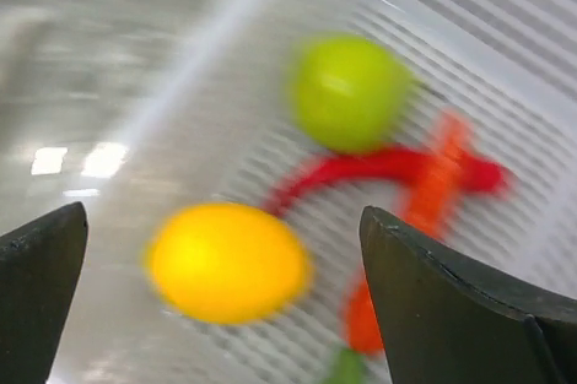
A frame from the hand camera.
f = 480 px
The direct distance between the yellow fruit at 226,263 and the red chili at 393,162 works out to 0.131 m.
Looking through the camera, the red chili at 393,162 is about 0.309 m away.
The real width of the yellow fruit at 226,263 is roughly 0.075 m.
